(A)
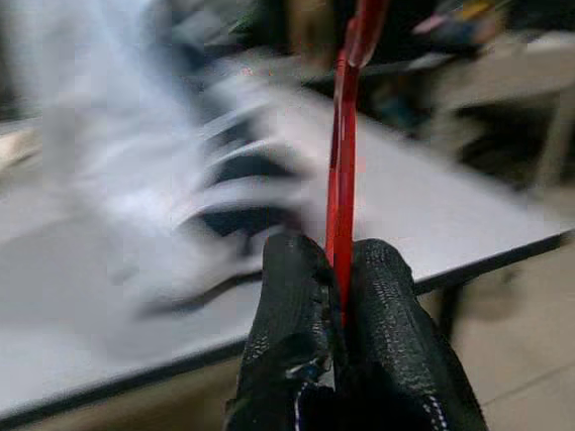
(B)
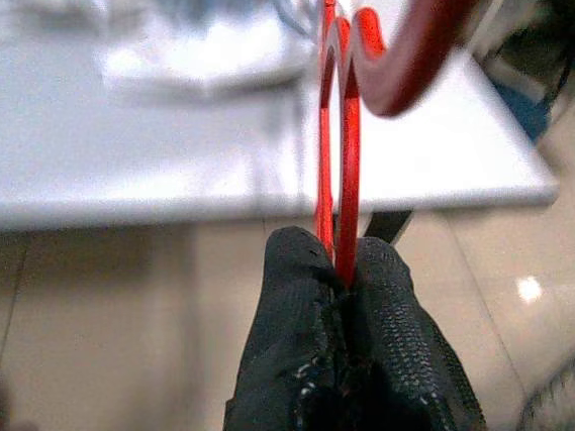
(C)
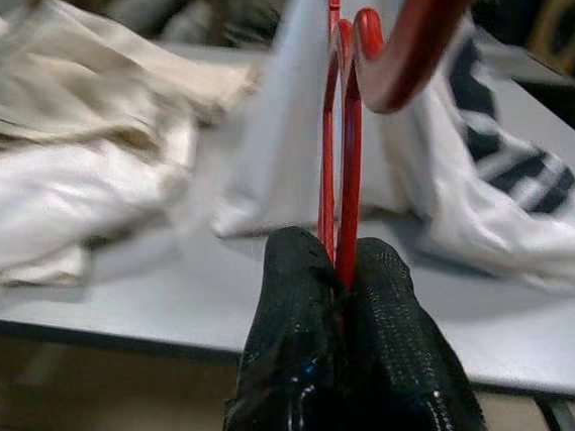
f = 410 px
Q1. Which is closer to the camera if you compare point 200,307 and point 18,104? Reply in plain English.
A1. That would be point 200,307.

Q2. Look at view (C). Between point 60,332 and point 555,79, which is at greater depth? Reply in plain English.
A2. It's point 555,79.

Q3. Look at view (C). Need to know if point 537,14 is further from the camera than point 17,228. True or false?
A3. true

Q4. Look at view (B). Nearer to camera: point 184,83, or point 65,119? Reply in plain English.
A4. Point 65,119.

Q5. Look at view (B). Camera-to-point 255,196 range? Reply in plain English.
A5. It's roughly 25.2cm from the lens.

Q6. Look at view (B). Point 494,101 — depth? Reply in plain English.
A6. That's 35.8cm.

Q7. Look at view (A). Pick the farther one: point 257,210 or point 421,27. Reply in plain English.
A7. Point 421,27, I'd say.

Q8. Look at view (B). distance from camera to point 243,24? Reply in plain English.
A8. I'd estimate 35.3cm.

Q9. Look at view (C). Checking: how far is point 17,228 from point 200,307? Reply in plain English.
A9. 13.2cm or so.

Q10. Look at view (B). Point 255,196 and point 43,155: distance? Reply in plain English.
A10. About 12.4cm, straight-line.

